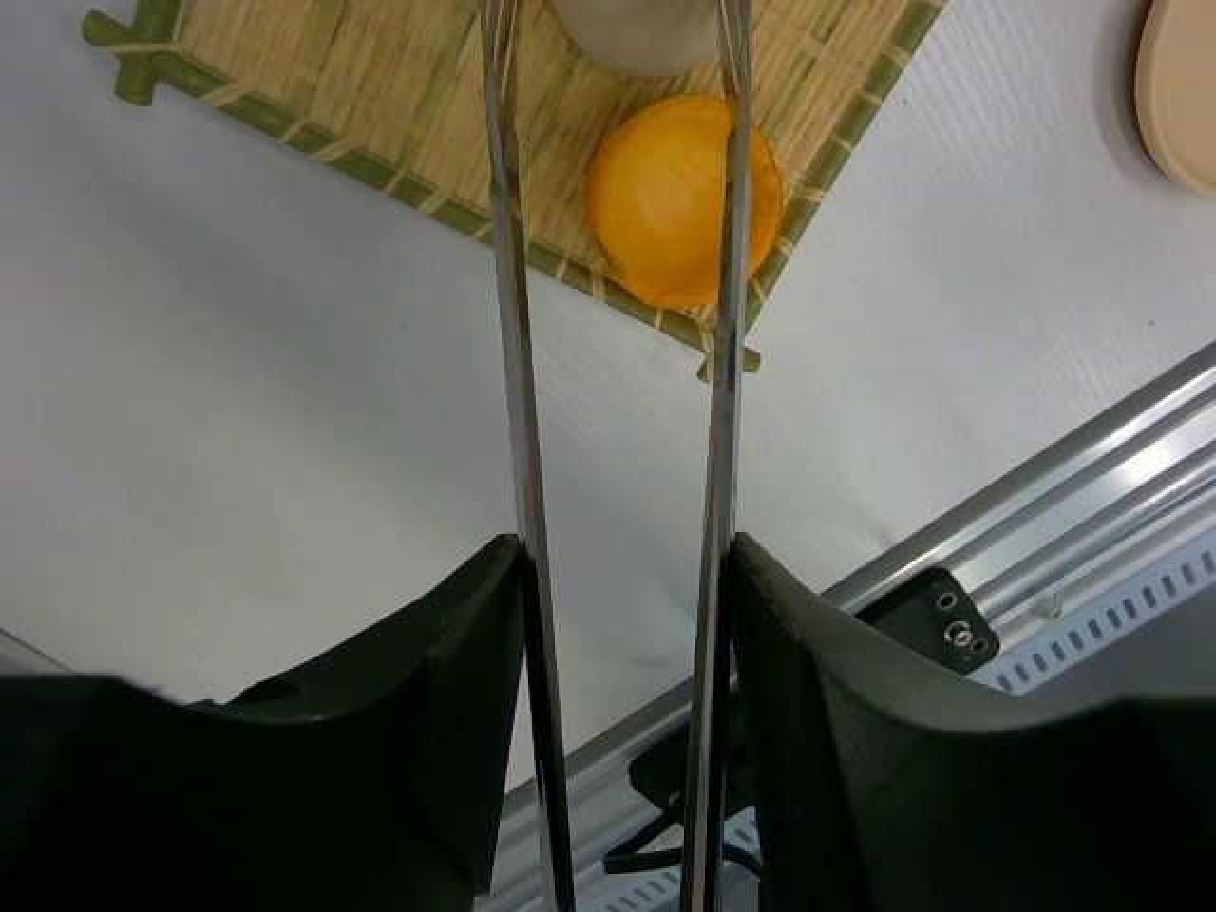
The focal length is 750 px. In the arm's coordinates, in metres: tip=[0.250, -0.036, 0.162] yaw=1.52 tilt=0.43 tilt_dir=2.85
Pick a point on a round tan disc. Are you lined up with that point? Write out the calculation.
Round tan disc: at (1175, 65)
Spot straight below the gripper: (583, 337)
Offset right in the image: about 0.209 m
Offset up in the image: about 0.092 m
Image right, in the arm's axes = (cos(yaw), sin(yaw)) = (cos(1.52), sin(1.52)) = (0.051, 0.999)
Image up, in the arm's axes = (-sin(yaw), cos(yaw)) = (-0.999, 0.051)
Move = offset right * image right + offset up * image up = 0.209 * (0.051, 0.999) + 0.092 * (-0.999, 0.051) = (-0.081, 0.213) m
Target = tip + move = (0.250, -0.036) + (-0.081, 0.213) = (0.169, 0.177) m
Length of the move = sqrt((-0.081)^2 + 0.213^2) = 0.228 m
Lined up (within 0.02 m)? 0.228 >= 0.02, so no
